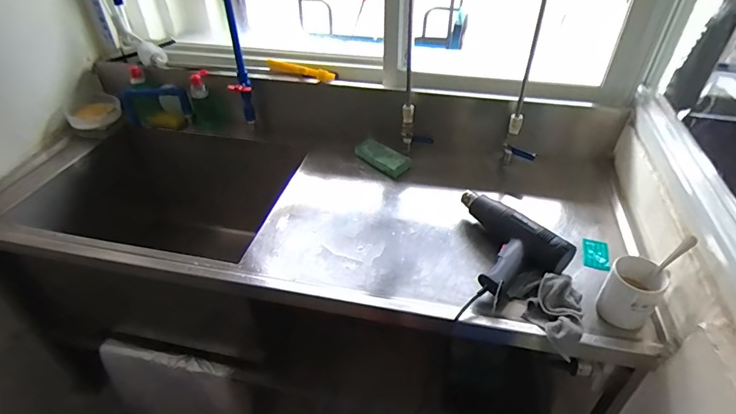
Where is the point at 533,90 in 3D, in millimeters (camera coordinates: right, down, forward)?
(385, -270, 1012)

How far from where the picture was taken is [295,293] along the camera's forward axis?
0.790 m

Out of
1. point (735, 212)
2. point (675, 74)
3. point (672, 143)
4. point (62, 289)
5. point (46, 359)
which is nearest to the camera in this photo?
point (735, 212)

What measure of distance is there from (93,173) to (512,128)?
1067 mm

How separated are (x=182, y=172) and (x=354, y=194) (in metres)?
0.605

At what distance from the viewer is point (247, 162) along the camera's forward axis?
1264 mm

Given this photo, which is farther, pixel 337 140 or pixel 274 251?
pixel 337 140

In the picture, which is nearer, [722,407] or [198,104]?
[722,407]

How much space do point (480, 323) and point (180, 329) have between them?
865mm

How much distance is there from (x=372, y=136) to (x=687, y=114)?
0.943 metres

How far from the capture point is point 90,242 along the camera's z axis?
0.887 metres

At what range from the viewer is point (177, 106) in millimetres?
1221

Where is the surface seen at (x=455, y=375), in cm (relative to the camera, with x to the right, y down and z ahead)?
(25.6, 49.3, 127.5)

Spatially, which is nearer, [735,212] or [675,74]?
[735,212]

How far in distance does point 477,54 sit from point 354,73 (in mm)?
1287

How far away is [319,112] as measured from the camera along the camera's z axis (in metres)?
1.177

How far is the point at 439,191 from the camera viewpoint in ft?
3.354

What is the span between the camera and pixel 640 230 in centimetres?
86.9

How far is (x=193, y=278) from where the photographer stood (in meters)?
0.812

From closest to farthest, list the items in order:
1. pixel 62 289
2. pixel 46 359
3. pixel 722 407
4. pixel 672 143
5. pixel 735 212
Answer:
1. pixel 722 407
2. pixel 735 212
3. pixel 672 143
4. pixel 62 289
5. pixel 46 359

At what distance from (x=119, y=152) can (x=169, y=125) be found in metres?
0.161

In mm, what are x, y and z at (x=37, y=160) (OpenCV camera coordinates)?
(-849, -120, 1115)

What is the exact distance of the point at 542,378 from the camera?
4.022ft
